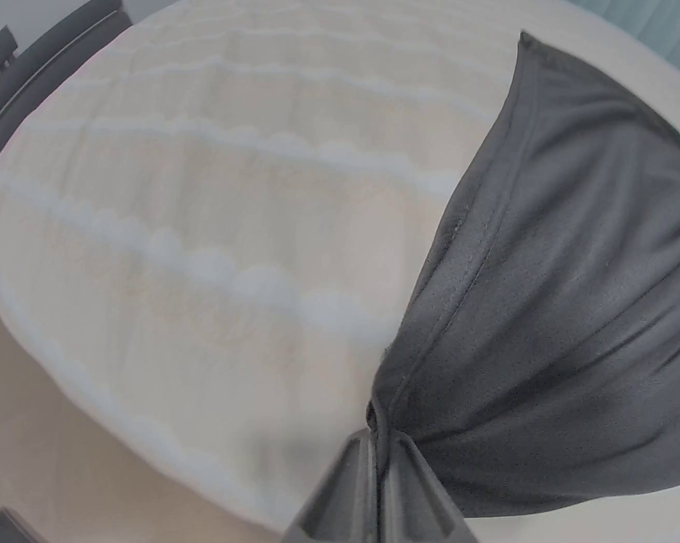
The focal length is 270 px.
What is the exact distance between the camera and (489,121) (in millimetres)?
141

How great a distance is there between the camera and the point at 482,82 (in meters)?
0.162

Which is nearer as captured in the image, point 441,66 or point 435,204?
point 435,204

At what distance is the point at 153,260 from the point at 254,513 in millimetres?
116

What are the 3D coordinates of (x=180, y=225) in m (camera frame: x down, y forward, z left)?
(-0.023, 0.122, 0.077)

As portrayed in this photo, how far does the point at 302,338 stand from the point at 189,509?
0.100 m

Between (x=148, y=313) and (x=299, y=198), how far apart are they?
0.084m

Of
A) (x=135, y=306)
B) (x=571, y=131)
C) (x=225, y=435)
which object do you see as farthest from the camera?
(x=571, y=131)

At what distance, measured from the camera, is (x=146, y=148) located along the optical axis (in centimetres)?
14.9

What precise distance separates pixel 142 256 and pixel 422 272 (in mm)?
129

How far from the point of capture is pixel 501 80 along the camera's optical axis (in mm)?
165

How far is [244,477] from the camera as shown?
8.0 centimetres

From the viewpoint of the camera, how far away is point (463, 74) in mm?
166

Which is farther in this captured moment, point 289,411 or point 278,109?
point 278,109

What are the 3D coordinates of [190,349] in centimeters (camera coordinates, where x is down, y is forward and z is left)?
(3.0, 9.8, 6.0)

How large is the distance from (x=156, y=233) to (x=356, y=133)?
114mm

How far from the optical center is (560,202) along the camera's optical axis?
10.8 cm

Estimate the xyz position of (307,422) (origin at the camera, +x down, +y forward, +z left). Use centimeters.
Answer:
(5.2, 8.5, 1.2)

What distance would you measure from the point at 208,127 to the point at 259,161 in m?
0.054

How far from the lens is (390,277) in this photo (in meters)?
0.104

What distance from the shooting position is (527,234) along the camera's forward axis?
0.341ft

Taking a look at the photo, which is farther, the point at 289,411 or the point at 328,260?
the point at 328,260

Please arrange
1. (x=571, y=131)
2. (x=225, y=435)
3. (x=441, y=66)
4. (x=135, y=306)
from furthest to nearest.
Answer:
1. (x=441, y=66)
2. (x=571, y=131)
3. (x=135, y=306)
4. (x=225, y=435)
